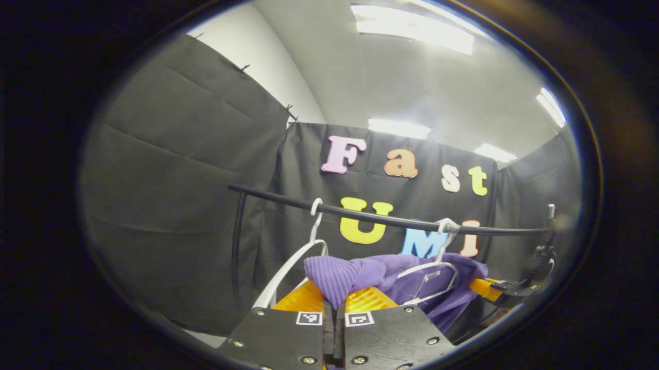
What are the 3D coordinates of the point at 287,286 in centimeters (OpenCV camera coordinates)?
(-27.4, 70.6, 82.4)

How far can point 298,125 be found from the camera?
125.4cm

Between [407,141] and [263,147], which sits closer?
[263,147]

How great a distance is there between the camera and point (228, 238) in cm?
74.9

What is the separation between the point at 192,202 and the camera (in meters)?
0.556

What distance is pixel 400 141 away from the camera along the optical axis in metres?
1.156

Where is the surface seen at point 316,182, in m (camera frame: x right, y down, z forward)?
(-0.093, -0.038, 1.091)

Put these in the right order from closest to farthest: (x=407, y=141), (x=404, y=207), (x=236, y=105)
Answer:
1. (x=236, y=105)
2. (x=404, y=207)
3. (x=407, y=141)

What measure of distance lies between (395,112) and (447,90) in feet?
3.738

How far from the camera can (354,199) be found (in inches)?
41.01

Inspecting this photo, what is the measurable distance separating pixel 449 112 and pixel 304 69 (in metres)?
2.418

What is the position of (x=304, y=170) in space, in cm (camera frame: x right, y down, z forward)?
(-18.3, -13.1, 110.3)

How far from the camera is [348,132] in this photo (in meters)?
1.212

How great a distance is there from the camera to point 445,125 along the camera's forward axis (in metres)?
2.285

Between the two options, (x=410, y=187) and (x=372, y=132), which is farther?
(x=372, y=132)

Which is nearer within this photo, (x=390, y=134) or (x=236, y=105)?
(x=236, y=105)

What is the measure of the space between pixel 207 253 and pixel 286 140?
1.019m

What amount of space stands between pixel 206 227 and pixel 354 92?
2.691 m

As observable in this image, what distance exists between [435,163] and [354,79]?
182.2cm

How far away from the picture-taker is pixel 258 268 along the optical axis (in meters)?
0.861

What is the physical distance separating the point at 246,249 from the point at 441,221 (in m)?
0.977

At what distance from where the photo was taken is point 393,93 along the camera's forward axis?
1985mm

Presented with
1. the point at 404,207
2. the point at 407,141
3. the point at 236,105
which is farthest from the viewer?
the point at 407,141
